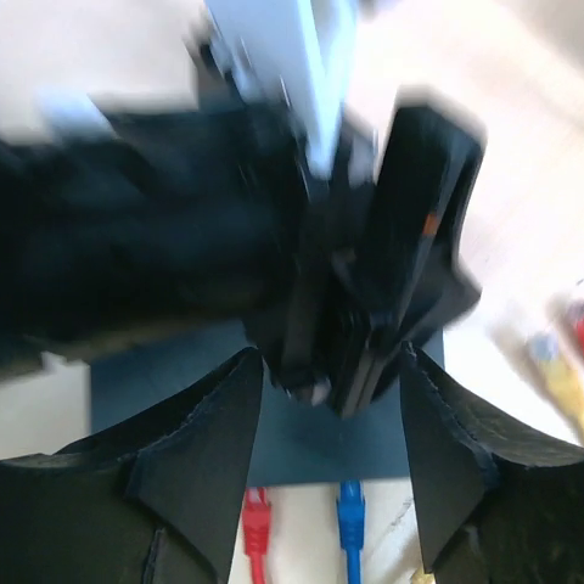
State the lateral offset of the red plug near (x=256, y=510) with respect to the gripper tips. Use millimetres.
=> 37 to the left
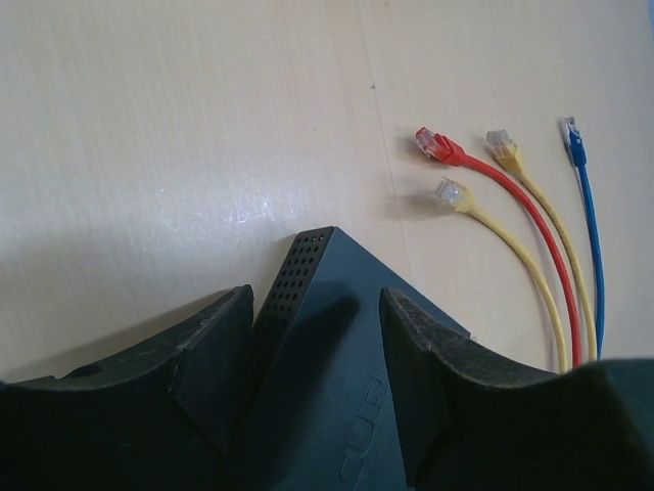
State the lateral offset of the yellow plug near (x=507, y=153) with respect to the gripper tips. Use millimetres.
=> 127 to the right
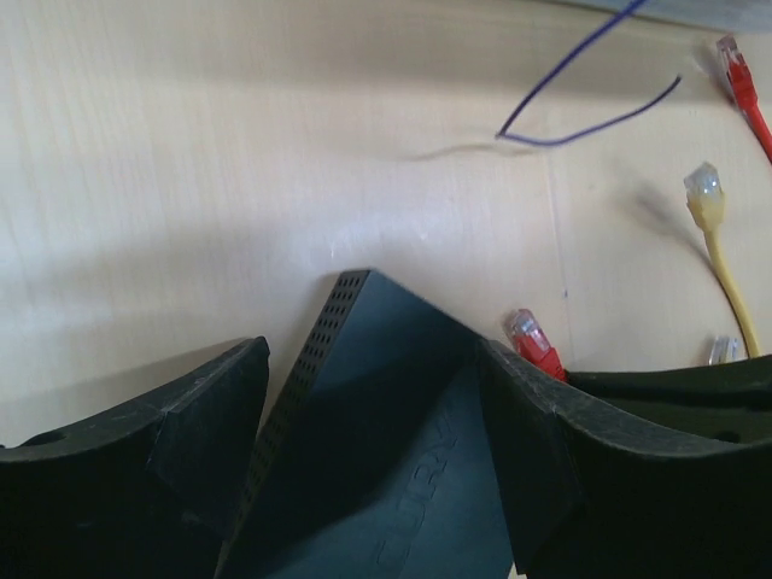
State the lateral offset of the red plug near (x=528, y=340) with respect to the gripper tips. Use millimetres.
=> 63 to the right
